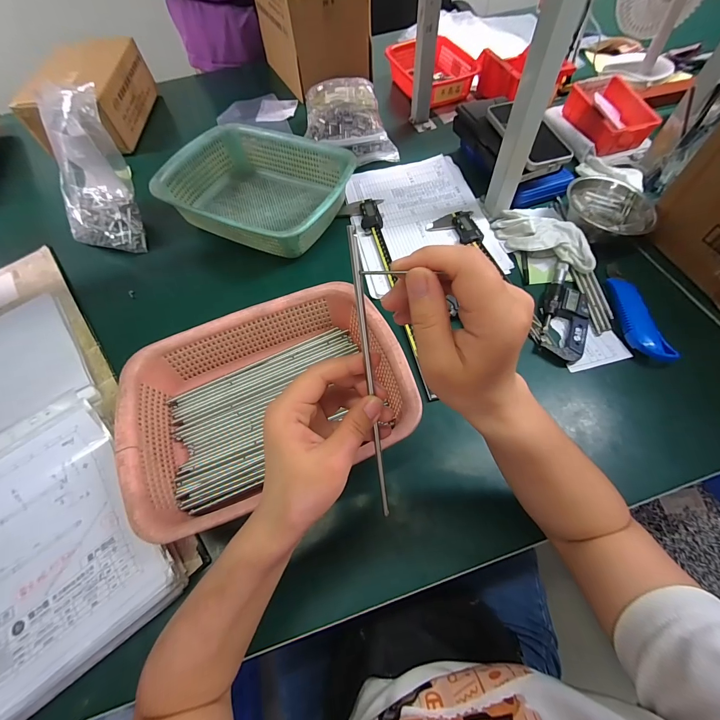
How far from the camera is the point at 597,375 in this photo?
41.5cm

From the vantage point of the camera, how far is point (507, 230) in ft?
1.717

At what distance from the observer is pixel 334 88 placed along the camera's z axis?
645 millimetres

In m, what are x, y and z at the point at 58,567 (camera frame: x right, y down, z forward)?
(-0.286, 0.197, 0.320)

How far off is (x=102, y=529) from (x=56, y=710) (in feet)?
0.447

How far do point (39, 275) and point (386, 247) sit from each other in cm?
56.8

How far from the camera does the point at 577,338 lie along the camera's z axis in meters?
0.425

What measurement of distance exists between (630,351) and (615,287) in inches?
3.69

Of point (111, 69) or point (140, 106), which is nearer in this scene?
point (111, 69)

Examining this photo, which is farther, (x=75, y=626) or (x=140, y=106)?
(x=140, y=106)

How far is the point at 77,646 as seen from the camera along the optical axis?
0.290 meters

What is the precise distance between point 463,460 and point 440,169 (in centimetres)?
51.7

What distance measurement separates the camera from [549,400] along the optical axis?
40.7 cm

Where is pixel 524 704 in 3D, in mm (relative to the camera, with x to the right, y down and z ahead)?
(111, 232, 227)

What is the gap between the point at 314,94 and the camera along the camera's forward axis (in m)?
0.653

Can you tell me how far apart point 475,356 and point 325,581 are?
28.8 centimetres

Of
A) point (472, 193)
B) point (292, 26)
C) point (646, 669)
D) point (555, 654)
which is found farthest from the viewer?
point (292, 26)

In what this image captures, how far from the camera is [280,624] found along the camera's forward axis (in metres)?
0.305

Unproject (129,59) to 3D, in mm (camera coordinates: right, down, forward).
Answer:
(-479, -625, 702)

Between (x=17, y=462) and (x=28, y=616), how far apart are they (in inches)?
6.00

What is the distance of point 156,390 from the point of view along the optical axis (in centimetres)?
40.6

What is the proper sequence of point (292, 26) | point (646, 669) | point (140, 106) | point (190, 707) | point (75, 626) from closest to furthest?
point (646, 669) → point (190, 707) → point (75, 626) → point (292, 26) → point (140, 106)

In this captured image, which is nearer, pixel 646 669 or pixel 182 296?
pixel 646 669
